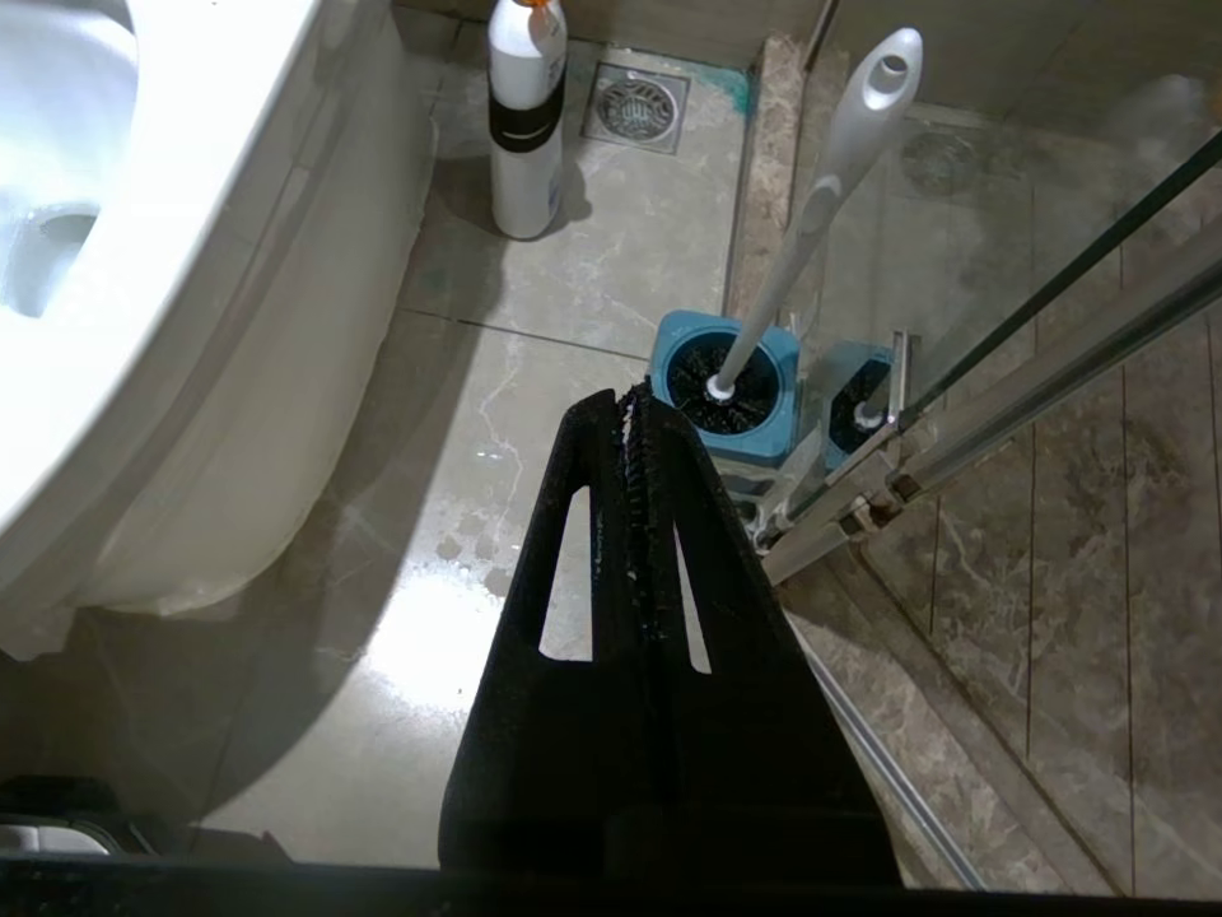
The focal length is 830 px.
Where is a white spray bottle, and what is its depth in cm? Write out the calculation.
Position in the image: (523, 116)
Endpoints: (488, 120), (560, 120)
Apparent size = 560 − 488 = 72 px
Real size ≈ 5.8 cm
Distance from the camera = focal length × real size / apparent size = 830 × 5.8 / 72 = 66.9 cm
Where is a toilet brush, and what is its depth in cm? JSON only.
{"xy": [820, 190], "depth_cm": 36.9}
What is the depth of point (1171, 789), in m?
0.636
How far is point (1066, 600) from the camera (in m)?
0.675
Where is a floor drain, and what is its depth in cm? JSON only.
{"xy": [642, 105], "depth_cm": 86.3}
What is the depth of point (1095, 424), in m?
0.739
